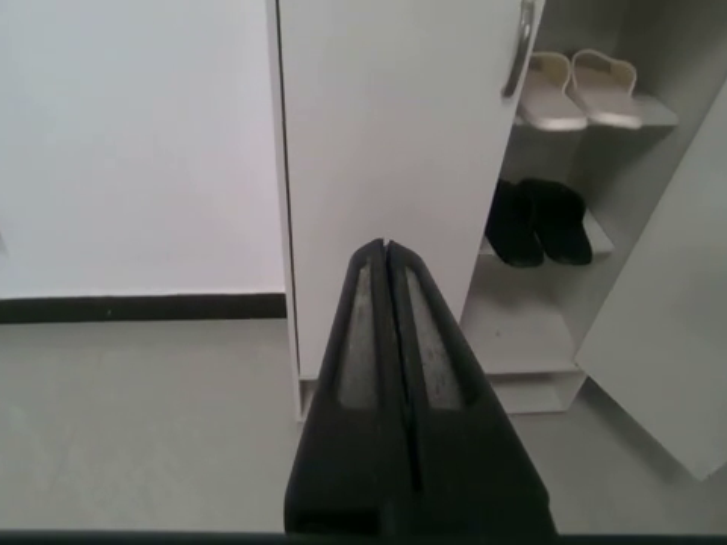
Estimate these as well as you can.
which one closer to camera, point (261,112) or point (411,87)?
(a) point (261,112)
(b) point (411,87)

(b) point (411,87)

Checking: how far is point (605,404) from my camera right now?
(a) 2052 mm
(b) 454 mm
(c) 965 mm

(c) 965 mm

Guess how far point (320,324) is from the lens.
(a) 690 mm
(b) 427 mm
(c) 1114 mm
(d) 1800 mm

(a) 690 mm

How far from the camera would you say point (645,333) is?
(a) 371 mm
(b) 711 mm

(b) 711 mm

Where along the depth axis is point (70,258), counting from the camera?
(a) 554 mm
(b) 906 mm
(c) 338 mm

(b) 906 mm

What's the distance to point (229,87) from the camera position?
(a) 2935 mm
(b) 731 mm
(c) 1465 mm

(b) 731 mm

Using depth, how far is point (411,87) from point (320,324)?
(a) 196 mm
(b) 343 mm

(b) 343 mm

